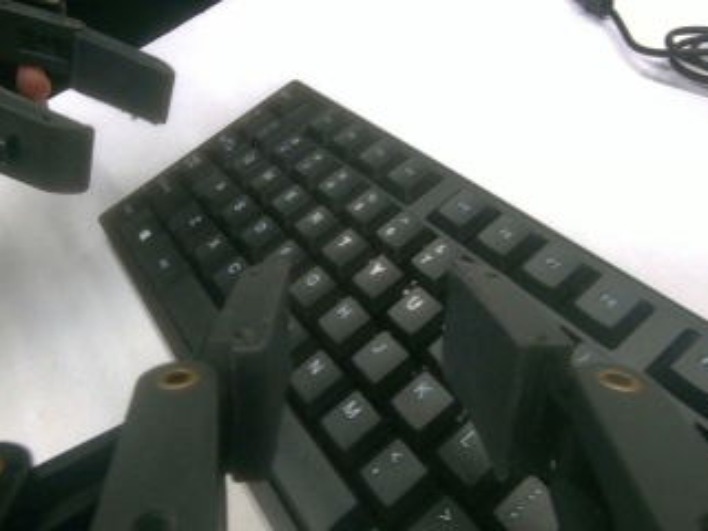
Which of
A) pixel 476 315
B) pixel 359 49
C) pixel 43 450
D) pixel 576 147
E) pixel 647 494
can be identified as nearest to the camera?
pixel 647 494

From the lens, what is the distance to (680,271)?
0.17 m

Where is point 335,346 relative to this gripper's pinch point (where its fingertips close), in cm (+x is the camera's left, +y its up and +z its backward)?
(0.8, -2.0, -4.4)

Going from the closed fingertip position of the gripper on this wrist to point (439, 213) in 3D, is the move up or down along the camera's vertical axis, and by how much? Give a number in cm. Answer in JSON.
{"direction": "up", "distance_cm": 2.6}

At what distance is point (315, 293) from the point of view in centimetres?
16.9

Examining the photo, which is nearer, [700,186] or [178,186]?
[700,186]

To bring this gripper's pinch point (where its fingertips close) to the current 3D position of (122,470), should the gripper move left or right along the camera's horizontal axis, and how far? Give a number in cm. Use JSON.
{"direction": "left", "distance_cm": 2.7}

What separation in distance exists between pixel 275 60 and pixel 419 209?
0.19 meters

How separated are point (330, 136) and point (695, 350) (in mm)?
159

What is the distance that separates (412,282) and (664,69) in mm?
170

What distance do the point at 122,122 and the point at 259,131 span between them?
0.13m

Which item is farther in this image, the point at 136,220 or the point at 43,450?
the point at 136,220

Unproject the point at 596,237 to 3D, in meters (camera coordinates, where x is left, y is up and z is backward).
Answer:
(-0.090, 0.010, -0.185)

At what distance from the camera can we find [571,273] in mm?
152

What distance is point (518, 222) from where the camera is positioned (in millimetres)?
167

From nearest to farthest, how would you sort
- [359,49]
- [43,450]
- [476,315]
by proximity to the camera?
[476,315]
[43,450]
[359,49]

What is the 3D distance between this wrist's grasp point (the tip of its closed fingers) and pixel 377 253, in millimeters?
68

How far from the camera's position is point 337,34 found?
1.039 feet

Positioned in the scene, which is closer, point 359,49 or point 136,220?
point 136,220

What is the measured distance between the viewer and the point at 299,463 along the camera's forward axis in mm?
138

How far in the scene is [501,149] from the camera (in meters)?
0.22

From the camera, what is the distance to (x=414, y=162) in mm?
196

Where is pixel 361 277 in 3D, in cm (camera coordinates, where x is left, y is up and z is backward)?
(-0.2, -0.4, -16.8)

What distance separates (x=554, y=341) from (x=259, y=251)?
13.6cm

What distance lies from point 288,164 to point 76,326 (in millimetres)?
122

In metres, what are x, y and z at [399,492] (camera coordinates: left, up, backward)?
(-0.012, -0.059, -0.126)

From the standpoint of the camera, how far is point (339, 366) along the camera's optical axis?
158mm
